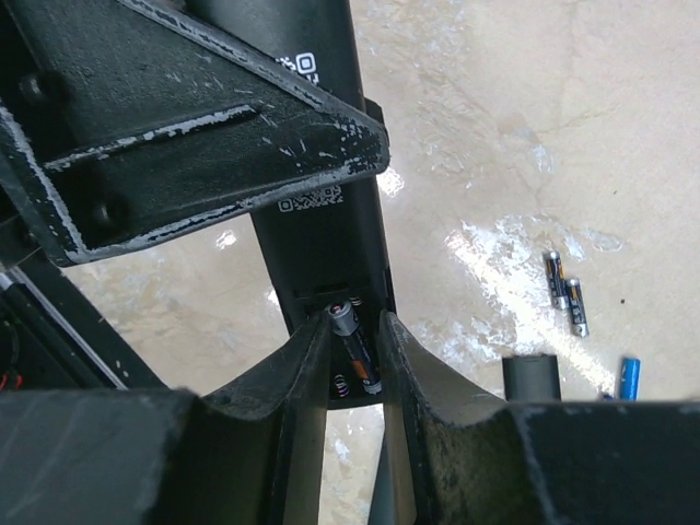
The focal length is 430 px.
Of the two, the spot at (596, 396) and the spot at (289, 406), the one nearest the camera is the spot at (289, 406).
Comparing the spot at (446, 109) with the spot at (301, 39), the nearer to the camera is the spot at (301, 39).
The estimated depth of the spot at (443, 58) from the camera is 336 millimetres.
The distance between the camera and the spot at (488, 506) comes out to 38 millimetres.
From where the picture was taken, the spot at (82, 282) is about 379 millimetres away.
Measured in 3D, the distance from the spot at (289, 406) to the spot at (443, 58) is 334 millimetres.
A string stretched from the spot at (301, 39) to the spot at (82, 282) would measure 366 millimetres.
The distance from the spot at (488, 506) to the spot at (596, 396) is 329 millimetres.
